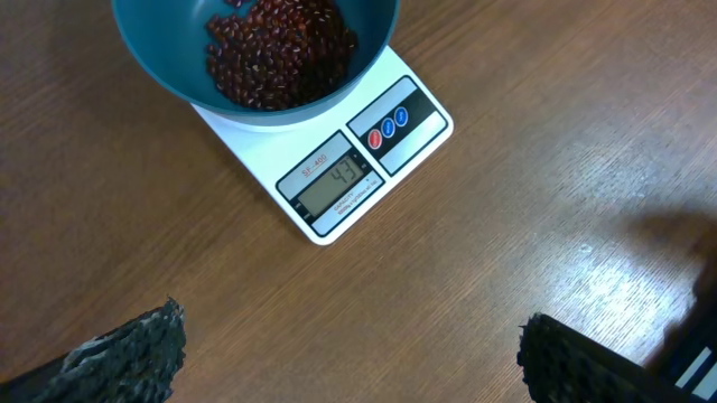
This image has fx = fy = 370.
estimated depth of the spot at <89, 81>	0.304 metres
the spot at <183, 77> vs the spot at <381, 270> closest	the spot at <183, 77>
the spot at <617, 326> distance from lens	0.303 metres
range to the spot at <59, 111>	0.298 metres
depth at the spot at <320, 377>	0.281 metres
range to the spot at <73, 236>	0.284 metres
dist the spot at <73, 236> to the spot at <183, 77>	0.158 metres
